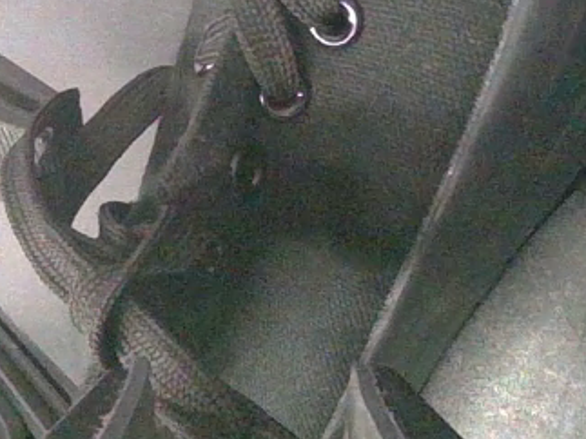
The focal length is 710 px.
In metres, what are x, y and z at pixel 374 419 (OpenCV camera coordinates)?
(0.008, 0.021, 0.078)

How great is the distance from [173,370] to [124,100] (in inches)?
2.77

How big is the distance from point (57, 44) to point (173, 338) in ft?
0.806

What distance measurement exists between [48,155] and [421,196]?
2.76 inches

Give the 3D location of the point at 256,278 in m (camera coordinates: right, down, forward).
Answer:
(-0.007, 0.011, 0.140)

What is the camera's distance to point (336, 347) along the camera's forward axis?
136 millimetres

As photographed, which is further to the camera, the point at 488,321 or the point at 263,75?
the point at 488,321

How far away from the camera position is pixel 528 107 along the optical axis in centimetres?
11.1

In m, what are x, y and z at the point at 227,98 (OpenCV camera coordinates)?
(-0.011, -0.021, 0.121)

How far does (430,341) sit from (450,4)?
69mm

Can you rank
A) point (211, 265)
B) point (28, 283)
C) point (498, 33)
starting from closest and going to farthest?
1. point (498, 33)
2. point (211, 265)
3. point (28, 283)

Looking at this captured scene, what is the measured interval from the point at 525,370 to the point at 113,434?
0.095m

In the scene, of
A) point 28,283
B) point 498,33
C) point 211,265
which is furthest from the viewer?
point 28,283

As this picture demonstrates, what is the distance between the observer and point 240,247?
5.27 inches

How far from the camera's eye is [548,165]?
12.1cm

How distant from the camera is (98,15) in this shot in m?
0.278

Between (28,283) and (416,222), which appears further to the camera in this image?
(28,283)

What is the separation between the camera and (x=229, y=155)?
12.4 cm

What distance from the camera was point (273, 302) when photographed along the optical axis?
139 millimetres

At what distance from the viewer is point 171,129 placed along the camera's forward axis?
14.5 cm

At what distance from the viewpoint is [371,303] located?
5.14 inches

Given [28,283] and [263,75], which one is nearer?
[263,75]

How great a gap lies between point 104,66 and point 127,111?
0.450 ft
